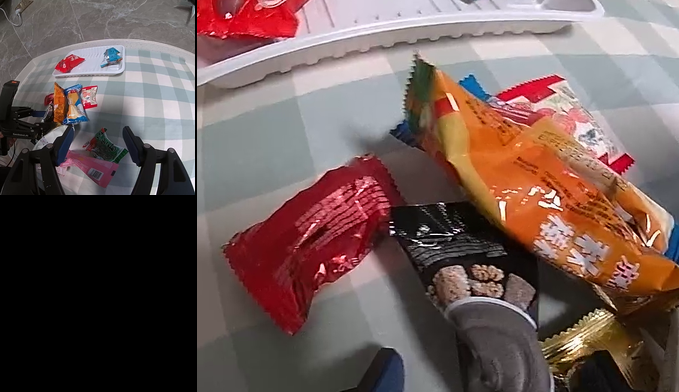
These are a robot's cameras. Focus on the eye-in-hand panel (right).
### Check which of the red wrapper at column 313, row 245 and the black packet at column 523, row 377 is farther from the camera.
The red wrapper

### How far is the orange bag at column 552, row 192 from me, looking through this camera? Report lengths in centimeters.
11.1 cm

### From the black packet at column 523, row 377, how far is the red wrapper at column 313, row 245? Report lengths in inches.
3.0 in

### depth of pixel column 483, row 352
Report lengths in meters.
0.092 m

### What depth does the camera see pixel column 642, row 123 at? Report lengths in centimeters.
21.0 cm

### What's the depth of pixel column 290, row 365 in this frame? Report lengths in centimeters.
11.5 cm

